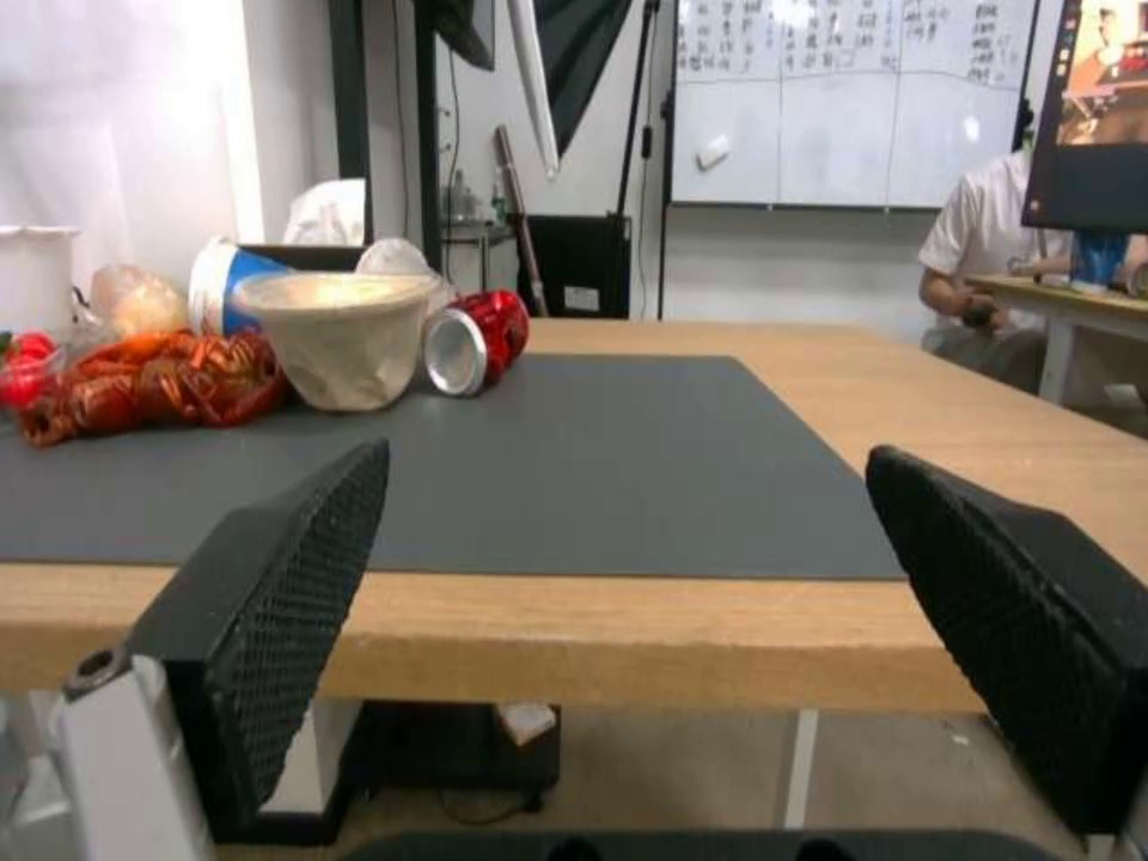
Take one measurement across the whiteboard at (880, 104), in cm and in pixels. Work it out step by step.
True span: about 141.1 cm
Edge pixels: (676, 104), (1018, 104)
Span in pixels = 1018 - 676 = 342 px
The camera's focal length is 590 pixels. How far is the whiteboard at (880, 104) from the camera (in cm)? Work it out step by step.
Depth = focal length * true span / span in pixels = 590 * 141.1 / 342 = 243.4 cm
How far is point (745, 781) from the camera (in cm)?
119.3
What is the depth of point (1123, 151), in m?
1.058
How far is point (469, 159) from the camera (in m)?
2.666
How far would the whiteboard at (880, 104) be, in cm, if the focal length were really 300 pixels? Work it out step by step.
Depth = focal length * true span / span in pixels = 300 * 141.1 / 342 = 123.8 cm
